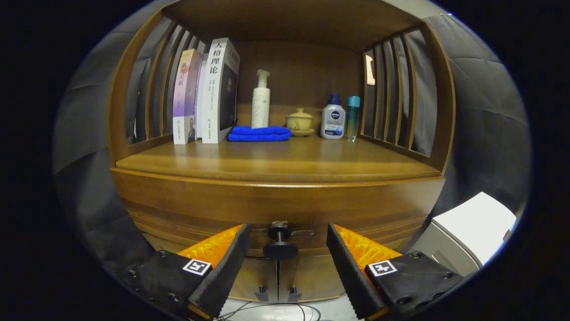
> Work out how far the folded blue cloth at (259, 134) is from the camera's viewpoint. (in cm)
33.7 centimeters
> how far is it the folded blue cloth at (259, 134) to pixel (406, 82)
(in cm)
35.9 centimeters
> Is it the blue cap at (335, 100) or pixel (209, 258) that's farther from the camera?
the blue cap at (335, 100)
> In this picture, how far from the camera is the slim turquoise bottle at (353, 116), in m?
0.408 meters
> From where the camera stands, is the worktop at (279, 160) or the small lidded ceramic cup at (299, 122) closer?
the worktop
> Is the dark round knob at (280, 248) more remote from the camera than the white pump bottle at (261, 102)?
no
